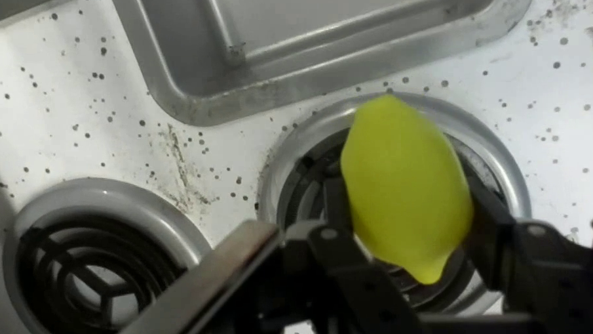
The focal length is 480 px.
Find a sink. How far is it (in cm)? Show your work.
Location: (301, 86)
Opposite edges: (122, 22), (517, 22)
Size in the image = 517 - 122 = 395 px
True size: about 18.5 cm
Depth = focal length * true size / size in the image = 480 * 18.5 / 395 = 22.5 cm
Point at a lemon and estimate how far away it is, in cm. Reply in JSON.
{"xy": [403, 174], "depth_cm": 13.8}
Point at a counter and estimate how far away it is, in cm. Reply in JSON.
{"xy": [570, 136], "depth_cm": 22.7}
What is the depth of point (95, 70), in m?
0.251
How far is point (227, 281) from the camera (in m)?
0.104
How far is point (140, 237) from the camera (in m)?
0.261
